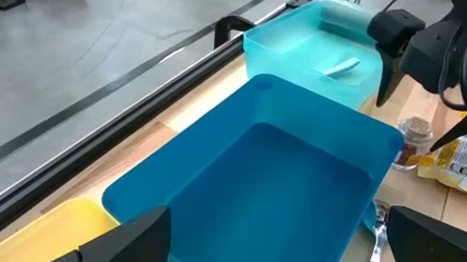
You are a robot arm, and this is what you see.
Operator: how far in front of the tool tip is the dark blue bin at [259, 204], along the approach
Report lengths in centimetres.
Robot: 22.9 centimetres
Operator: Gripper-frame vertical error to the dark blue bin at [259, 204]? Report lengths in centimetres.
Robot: down by 11.3 centimetres
